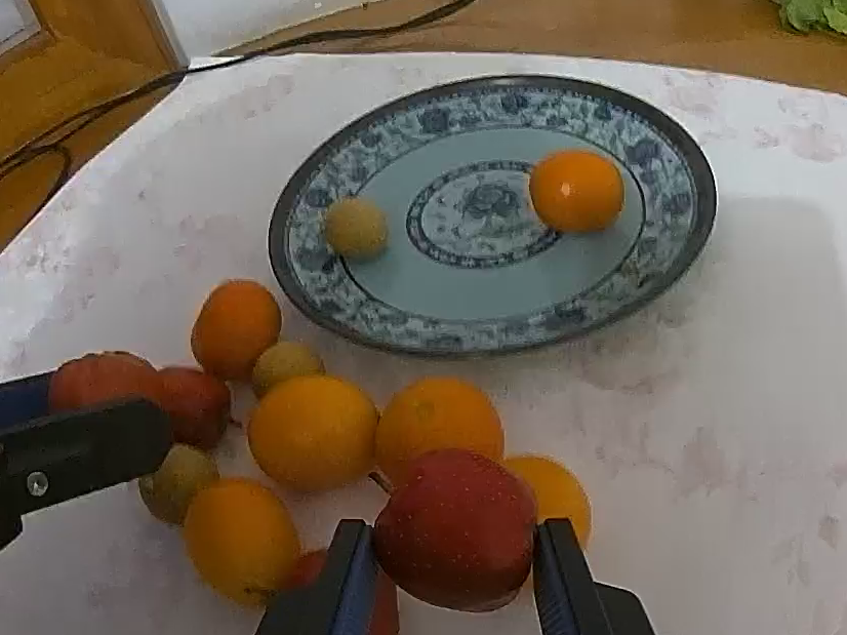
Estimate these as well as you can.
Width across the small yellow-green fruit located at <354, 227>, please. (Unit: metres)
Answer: 0.025 m
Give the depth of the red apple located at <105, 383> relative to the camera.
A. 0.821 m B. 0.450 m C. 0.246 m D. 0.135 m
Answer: D.
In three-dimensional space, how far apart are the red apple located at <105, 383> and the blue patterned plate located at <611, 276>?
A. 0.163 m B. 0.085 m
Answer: A.
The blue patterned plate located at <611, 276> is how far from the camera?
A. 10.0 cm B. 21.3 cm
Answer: B.
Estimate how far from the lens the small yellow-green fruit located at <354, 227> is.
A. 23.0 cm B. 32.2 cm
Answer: A.
